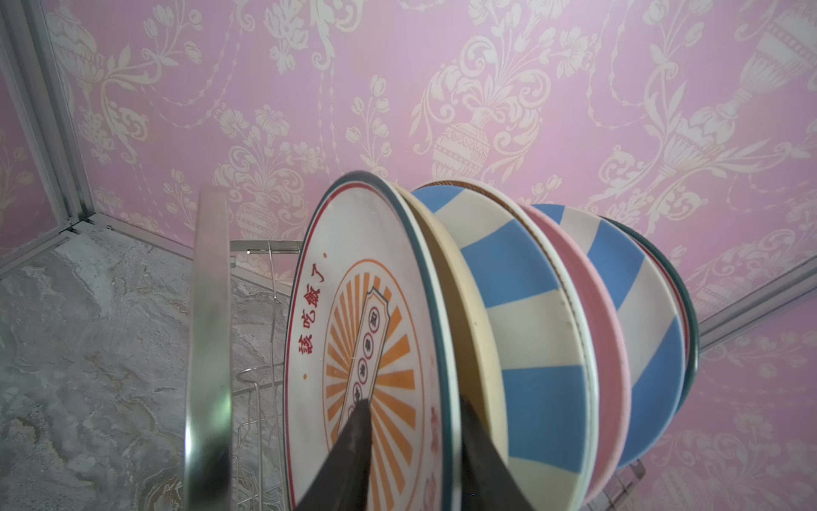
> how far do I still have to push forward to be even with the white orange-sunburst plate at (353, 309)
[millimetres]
76 millimetres
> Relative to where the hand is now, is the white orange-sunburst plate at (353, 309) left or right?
left
